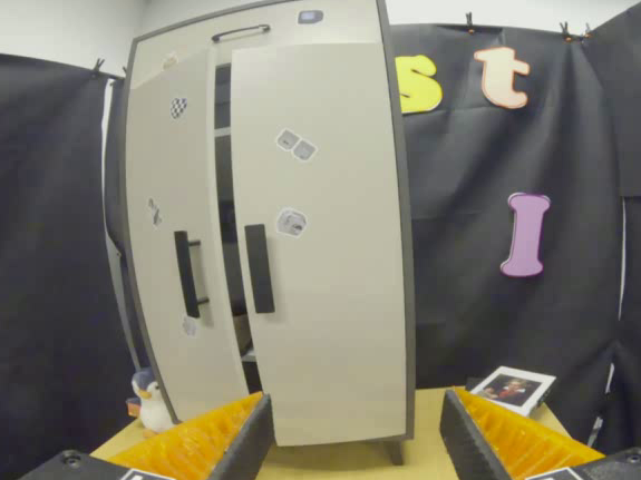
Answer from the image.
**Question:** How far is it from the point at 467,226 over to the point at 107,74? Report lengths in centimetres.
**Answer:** 139.2 centimeters

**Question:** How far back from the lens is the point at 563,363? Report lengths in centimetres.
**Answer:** 92.7 centimeters

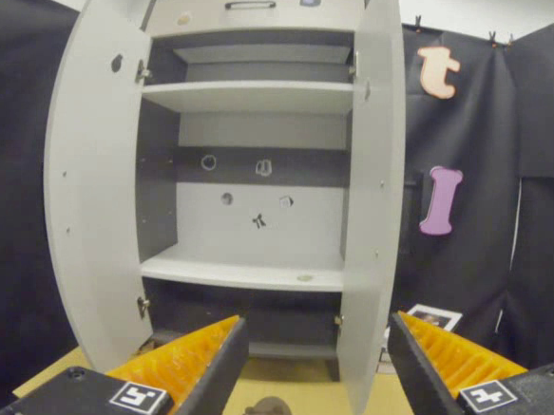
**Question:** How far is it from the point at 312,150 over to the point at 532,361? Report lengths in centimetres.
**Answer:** 125.5 centimeters

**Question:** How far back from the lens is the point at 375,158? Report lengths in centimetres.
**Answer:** 39.7 centimeters

